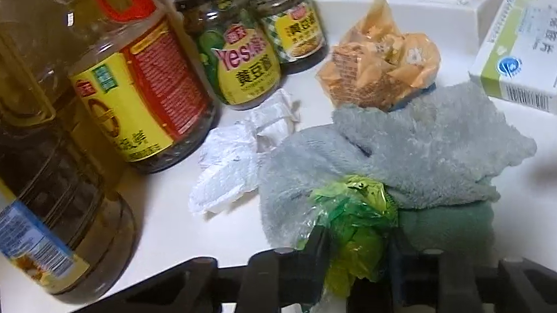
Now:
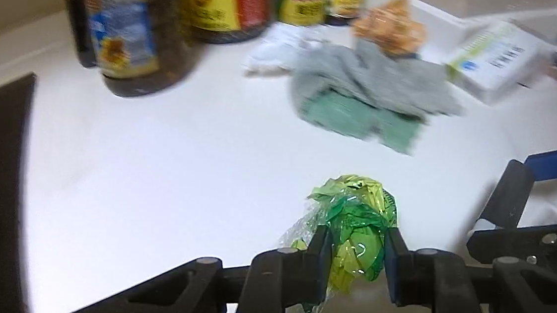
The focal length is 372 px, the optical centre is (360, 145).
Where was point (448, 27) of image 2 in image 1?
[453, 16]
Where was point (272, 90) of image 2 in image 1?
[248, 232]
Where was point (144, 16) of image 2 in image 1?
[29, 218]
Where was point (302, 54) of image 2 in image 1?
[262, 163]
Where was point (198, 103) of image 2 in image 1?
hidden
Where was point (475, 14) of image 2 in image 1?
out of view
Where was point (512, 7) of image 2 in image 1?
out of view
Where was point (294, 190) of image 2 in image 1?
out of view
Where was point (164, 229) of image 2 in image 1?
out of view
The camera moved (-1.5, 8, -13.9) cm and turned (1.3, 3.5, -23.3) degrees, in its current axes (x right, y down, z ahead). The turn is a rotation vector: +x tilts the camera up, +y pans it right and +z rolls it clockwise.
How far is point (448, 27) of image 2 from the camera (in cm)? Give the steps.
Match in image 1: (453, 16)
Lens distortion: too large to triangulate
Depth by eye ≈ 43.0 cm
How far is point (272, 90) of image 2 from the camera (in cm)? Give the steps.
Match in image 1: (248, 232)
Lens distortion: too large to triangulate
Depth by eye ≈ 35.9 cm
